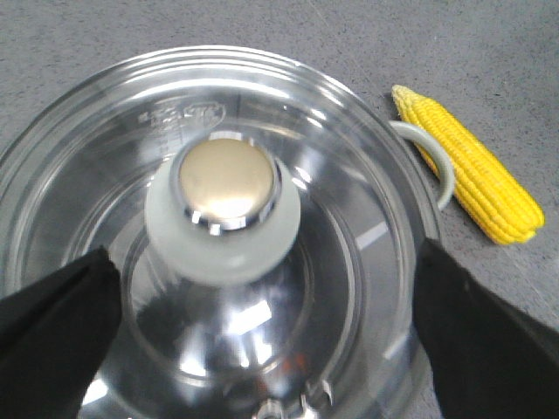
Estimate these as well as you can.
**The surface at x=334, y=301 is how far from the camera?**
Approximately 11.3 inches

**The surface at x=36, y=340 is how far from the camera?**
Approximately 2.7 inches

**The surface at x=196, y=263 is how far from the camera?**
Approximately 6.9 inches

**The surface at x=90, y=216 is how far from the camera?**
Approximately 11.0 inches

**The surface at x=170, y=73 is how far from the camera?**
Approximately 10.3 inches

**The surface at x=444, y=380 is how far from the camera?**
Approximately 3.5 inches

